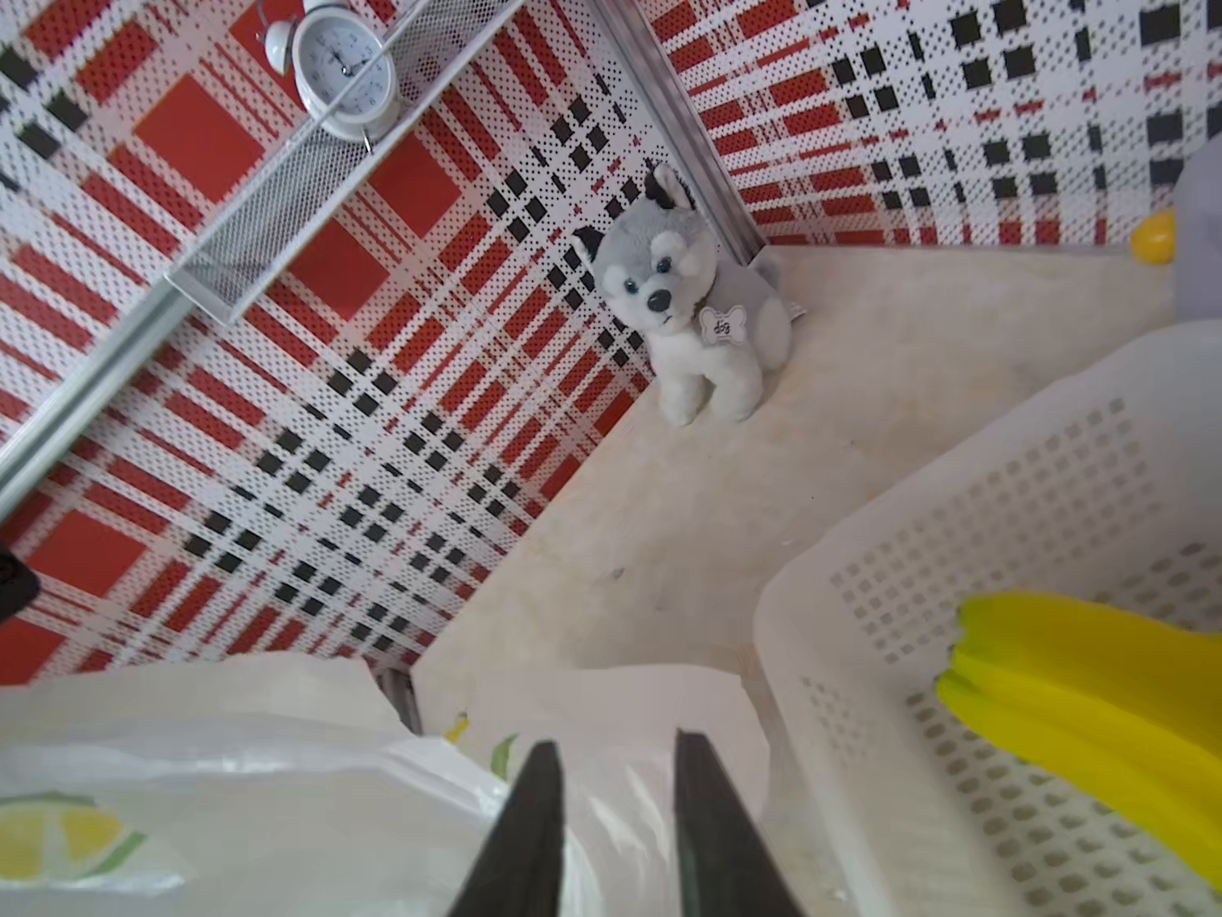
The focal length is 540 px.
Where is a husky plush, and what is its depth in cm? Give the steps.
Location: (713, 316)
Opposite edges: (633, 202), (756, 405)
Apparent size = sqrt((756 - 633)^2 + (405 - 202)^2) = 237 px
Physical size: about 21.9 cm
Depth = focal length * physical size / apparent size = 540 * 21.9 / 237 = 49.9 cm
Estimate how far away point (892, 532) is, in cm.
30.1
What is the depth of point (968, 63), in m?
0.426
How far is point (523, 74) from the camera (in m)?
0.588
